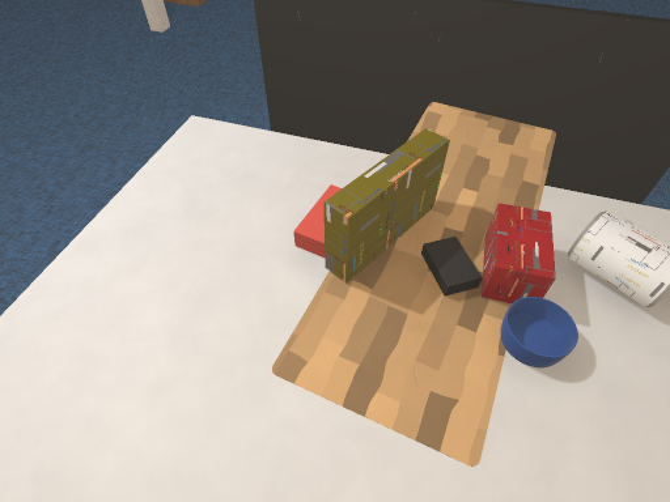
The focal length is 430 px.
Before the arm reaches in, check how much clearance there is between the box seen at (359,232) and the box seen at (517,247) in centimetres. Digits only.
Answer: 8.5
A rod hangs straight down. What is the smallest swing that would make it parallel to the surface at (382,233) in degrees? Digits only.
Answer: 0
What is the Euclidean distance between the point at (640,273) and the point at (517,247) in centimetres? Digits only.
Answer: 14.1
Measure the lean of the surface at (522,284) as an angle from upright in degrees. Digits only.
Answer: 0
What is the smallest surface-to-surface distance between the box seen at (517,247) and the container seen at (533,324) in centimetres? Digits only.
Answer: 0.6
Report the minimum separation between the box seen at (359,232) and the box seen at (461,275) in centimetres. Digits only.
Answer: 3.9
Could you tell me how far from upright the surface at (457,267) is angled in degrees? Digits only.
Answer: 90
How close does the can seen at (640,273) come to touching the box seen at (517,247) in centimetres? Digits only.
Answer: 3.4
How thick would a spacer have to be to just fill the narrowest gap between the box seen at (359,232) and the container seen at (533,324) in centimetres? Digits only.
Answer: 17.2
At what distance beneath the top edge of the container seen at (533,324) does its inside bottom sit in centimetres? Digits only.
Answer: 3.0
